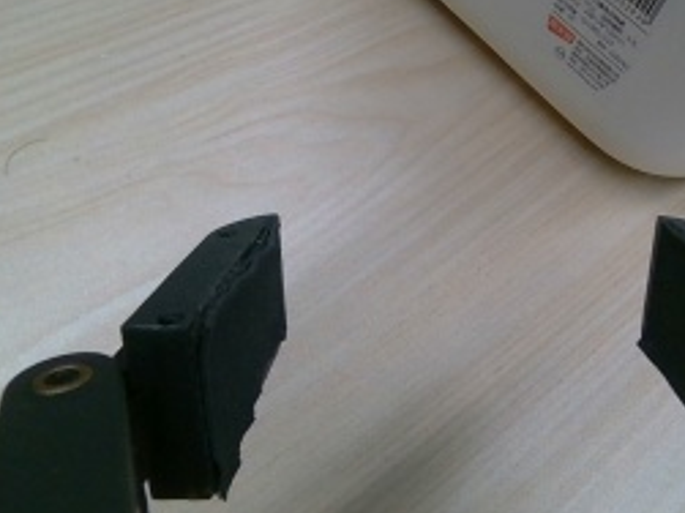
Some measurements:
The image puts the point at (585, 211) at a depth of 6.7 inches.
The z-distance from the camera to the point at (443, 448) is 5.5 inches.
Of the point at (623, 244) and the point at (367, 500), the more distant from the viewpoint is the point at (623, 244).
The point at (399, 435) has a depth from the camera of 5.6 inches.
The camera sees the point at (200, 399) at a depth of 2.8 inches.
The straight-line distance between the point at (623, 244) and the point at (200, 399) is 5.4 inches.
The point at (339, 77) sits 7.5 inches from the camera.
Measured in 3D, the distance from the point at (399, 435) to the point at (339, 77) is 4.4 inches.
